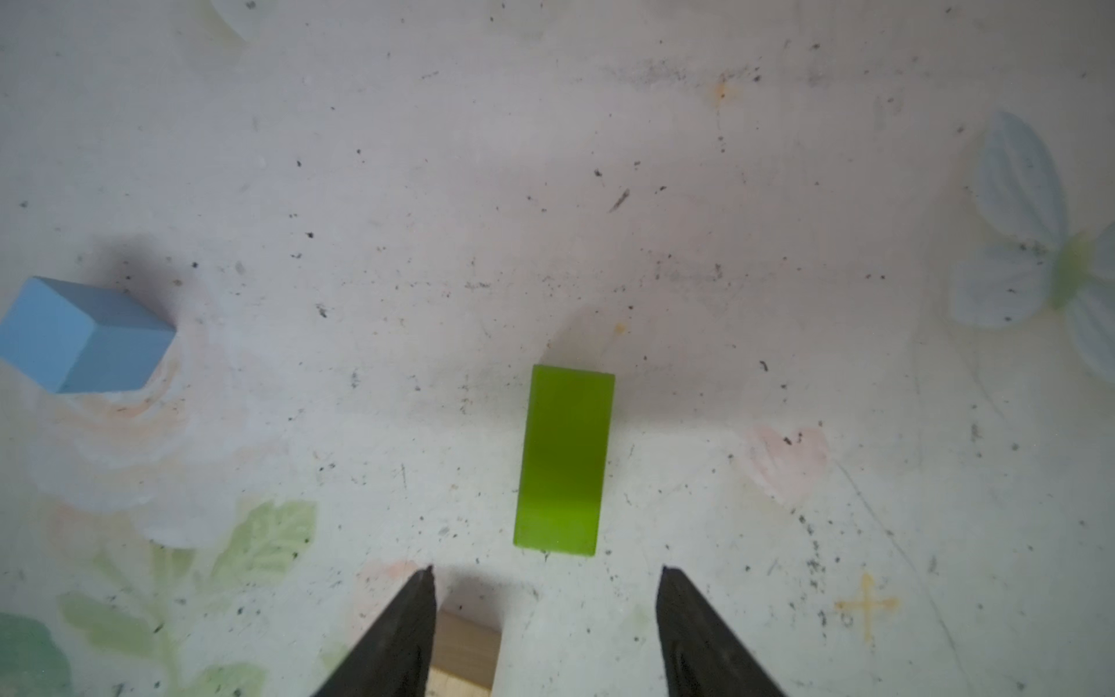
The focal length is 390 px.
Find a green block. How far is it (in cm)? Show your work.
Location: (571, 395)
Edges: (523, 455), (604, 465)
Span in pixels = sqrt((604 - 523)^2 + (465 - 455)^2) = 82 px
Real span: about 2.9 cm
Depth = focal length * real span / span in pixels = 390 * 2.9 / 82 = 13.8 cm
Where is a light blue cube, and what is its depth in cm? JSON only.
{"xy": [83, 340], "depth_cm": 13.9}
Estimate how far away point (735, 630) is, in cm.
16.5
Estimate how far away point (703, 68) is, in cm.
16.4
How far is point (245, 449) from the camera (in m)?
0.168
